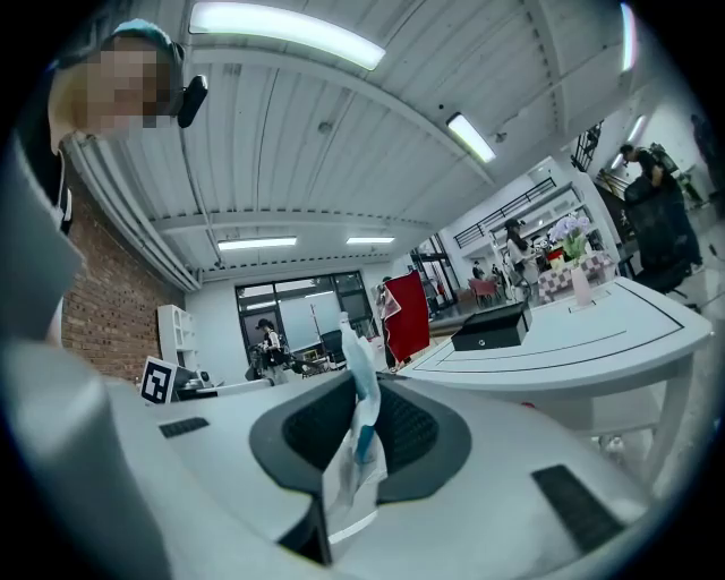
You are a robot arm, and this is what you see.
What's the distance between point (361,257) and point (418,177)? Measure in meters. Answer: 3.181 meters
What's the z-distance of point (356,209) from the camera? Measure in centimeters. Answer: 297.4 centimeters
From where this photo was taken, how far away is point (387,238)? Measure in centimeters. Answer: 370.0 centimeters
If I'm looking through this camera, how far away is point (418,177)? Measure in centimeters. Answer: 252.7 centimeters
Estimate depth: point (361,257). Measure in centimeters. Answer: 541.4 centimeters
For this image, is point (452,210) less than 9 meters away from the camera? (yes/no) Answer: yes
